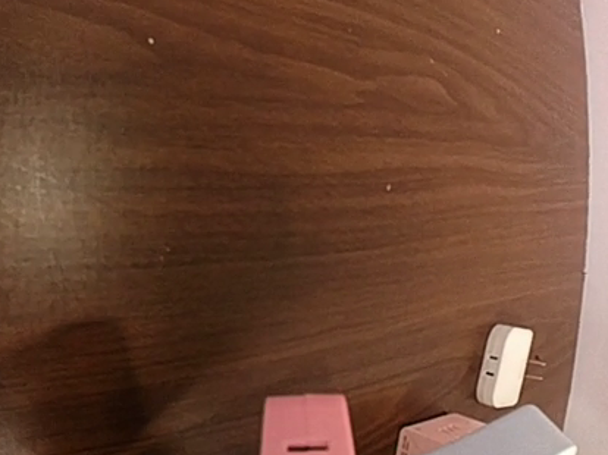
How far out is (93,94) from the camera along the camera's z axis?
16.6 centimetres

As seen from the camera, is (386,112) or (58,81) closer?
(58,81)

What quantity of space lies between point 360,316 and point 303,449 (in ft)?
0.56

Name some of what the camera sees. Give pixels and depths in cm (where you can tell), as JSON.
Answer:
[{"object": "small white adapter", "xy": [505, 366], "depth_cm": 34.7}, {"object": "pink cube", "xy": [439, 435]}]

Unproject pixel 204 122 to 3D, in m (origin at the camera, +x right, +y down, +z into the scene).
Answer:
(-0.040, -0.043, 0.197)

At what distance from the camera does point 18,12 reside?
0.14 m

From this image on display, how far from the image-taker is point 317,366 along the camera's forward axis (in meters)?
0.24

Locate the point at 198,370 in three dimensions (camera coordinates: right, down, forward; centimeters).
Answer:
(-4.5, 6.0, 20.0)

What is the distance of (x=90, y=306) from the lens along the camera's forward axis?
170mm

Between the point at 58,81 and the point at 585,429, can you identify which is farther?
the point at 585,429

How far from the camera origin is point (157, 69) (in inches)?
7.17

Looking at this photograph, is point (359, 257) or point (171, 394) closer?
point (171, 394)

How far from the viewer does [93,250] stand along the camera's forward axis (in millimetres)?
170

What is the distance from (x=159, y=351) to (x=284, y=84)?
129mm

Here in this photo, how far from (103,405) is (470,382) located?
27.0 centimetres

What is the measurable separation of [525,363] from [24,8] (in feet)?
1.33

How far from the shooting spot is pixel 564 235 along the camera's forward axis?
1.471ft

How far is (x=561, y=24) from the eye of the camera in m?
0.44
